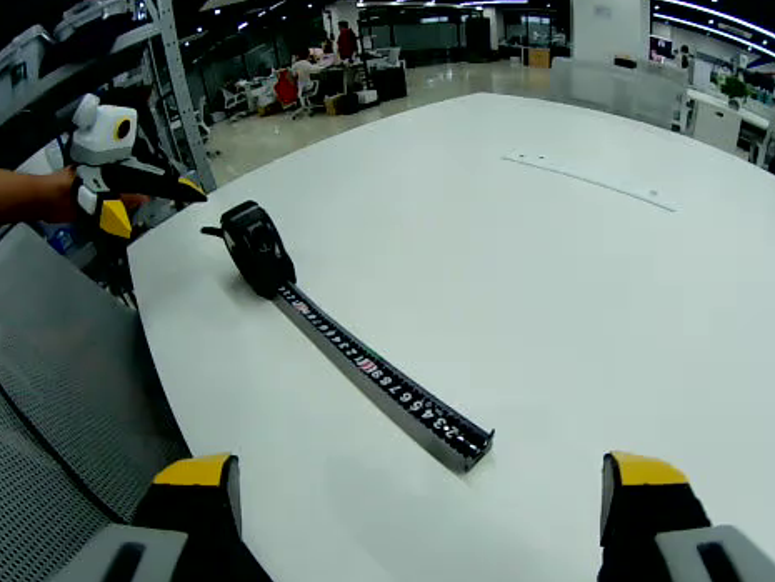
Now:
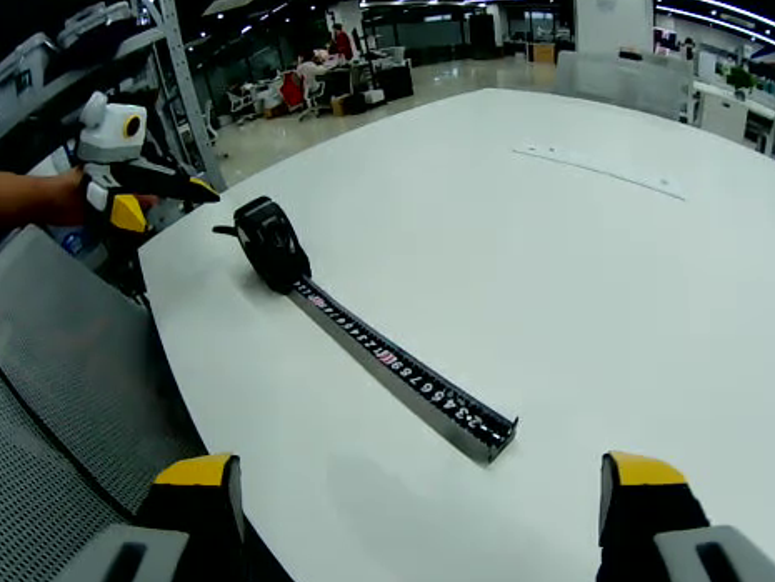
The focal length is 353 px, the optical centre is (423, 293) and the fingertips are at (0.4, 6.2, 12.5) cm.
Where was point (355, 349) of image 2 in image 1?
[337, 356]
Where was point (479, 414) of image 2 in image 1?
[456, 425]
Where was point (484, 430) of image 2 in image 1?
[461, 441]
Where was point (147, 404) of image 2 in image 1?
[133, 406]
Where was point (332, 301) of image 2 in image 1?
[315, 307]
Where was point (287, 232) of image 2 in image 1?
[272, 237]
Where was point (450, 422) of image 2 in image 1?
[428, 432]
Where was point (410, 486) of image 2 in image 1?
[389, 494]
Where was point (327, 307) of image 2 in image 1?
[310, 314]
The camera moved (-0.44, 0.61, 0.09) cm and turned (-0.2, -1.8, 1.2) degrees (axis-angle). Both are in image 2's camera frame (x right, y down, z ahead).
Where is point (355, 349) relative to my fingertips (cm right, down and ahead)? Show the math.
Same point in image 1: (337, 356)
Lens distortion: small
With the camera's turn undone = (337, 356) rotated by (0.2, 1.8, -1.2) degrees = (350, 356)
Shift in y = 356 - 349 = 7 px, too small to triangulate
Depth ≈ 26.2 cm
Right of the camera = (x - centre x) × depth / focal length = (355 - 423) × 26.2 / 353 = -5.0 cm
Down from the camera = (y - centre y) × depth / focal length = (349 - 293) × 26.2 / 353 = 4.2 cm
Offset = (right, down, depth) - fingertips = (-5.0, 4.2, 26.2) - (0.4, 6.2, 12.5) = (-5.4, -2.0, 13.7) cm
Would the fingertips close on that exact spot? no
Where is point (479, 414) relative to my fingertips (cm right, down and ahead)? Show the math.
Same point in image 1: (456, 425)
Lens distortion: small
With the camera's turn undone = (456, 425) rotated by (0.2, 1.8, -1.2) degrees = (470, 423)
Shift in x = 470 - 479 = -9 px, too small to triangulate
Depth ≈ 19.9 cm
Right of the camera ≈ 3.3 cm
Down from the camera ≈ 7.1 cm
Offset = (right, down, depth) - fingertips = (3.3, 7.1, 19.9) - (0.4, 6.2, 12.5) = (2.9, 0.9, 7.4) cm
Would the fingertips close on that exact spot? no
